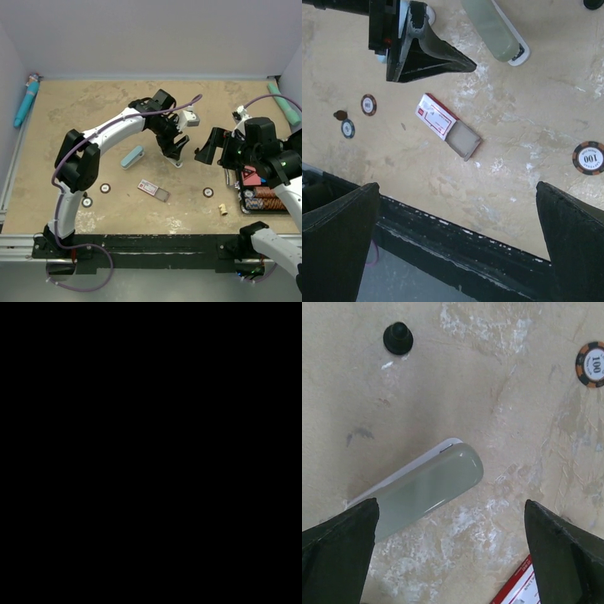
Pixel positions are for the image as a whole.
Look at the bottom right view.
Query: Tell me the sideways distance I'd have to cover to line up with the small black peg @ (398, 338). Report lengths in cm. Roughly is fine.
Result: 4 left
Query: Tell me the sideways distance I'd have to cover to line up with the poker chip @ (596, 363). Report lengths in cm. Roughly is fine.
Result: 12 right
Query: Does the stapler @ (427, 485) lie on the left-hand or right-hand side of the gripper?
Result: left
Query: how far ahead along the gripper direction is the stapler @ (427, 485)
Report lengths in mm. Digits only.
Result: 27
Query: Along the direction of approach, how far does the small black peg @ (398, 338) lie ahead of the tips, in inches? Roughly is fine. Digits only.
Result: 4
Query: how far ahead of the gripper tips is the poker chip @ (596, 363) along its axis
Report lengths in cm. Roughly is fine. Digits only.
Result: 15
